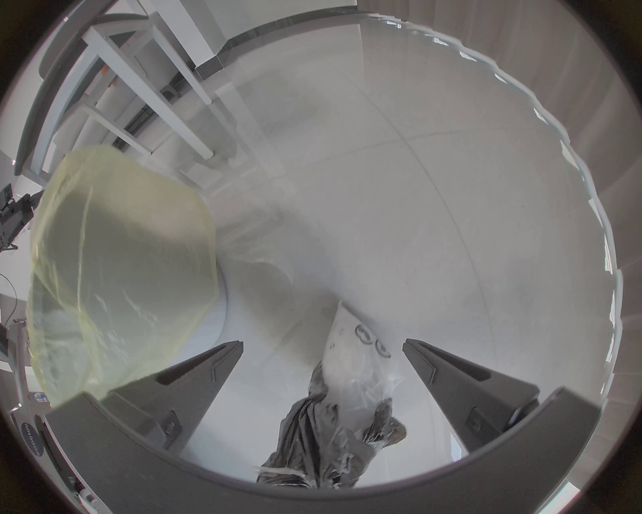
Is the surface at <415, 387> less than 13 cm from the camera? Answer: no
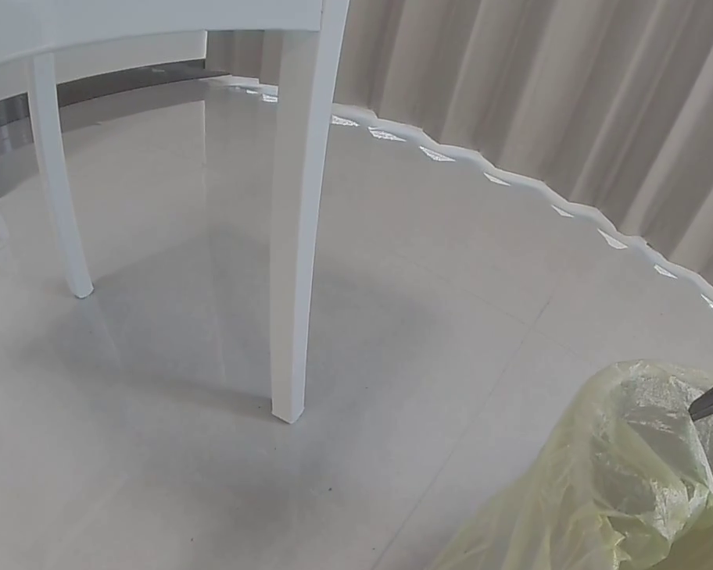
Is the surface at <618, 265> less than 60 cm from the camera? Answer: no
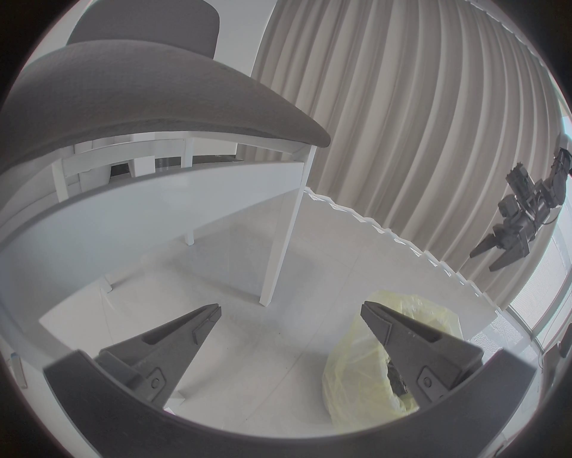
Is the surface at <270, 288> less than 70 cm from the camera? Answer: yes
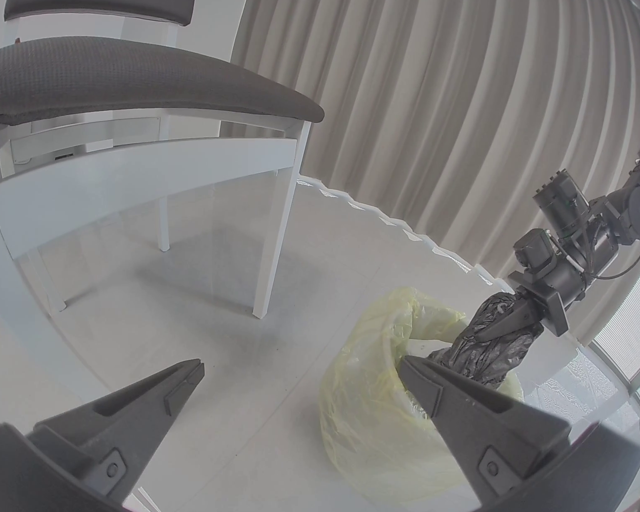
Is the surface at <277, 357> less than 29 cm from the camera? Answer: no
